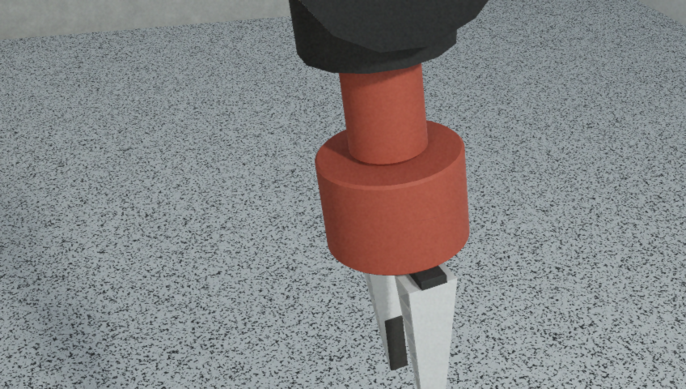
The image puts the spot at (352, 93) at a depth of 1.5 ft.
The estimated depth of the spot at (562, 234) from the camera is 7.5 ft.
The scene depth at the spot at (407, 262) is 1.5 ft.
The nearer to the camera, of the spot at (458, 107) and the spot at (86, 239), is the spot at (86, 239).
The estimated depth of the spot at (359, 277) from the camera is 6.9 ft.
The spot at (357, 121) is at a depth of 1.5 ft.
